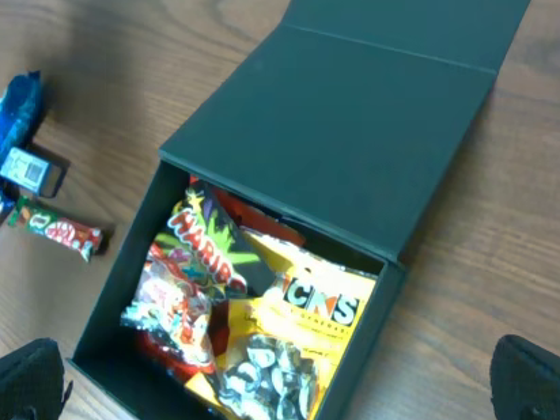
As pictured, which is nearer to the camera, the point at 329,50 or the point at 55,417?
the point at 55,417

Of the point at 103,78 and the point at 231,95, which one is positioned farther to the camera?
the point at 103,78

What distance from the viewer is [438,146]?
306 millimetres

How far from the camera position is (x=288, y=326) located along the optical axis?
318 millimetres

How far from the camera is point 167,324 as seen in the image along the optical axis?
0.326 meters

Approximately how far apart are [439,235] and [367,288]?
76 mm

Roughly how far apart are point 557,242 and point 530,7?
18.3cm

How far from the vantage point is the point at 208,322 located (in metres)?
0.317

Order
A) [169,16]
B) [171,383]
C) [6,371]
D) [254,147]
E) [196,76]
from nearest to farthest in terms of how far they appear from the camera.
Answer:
[6,371] → [254,147] → [171,383] → [196,76] → [169,16]

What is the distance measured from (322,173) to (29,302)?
1.232 ft

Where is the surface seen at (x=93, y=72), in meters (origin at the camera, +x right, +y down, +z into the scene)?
(-0.221, -0.162, 0.514)

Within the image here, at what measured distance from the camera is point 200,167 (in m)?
0.331

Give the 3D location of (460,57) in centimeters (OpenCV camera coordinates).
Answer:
(14.3, -12.1, 35.2)

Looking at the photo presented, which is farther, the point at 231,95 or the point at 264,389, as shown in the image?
the point at 231,95

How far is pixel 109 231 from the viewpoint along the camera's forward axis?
18.03 inches

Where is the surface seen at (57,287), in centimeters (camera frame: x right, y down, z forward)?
(-24.1, 8.4, 47.0)

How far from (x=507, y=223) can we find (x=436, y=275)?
0.203 ft

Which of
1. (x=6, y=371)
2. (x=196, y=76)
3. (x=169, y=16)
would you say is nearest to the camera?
(x=6, y=371)

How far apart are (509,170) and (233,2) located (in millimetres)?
314

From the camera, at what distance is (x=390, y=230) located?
0.900 feet

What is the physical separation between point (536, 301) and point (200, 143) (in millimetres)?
267

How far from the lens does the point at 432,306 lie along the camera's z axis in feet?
1.075

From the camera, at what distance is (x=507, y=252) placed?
31.6 centimetres
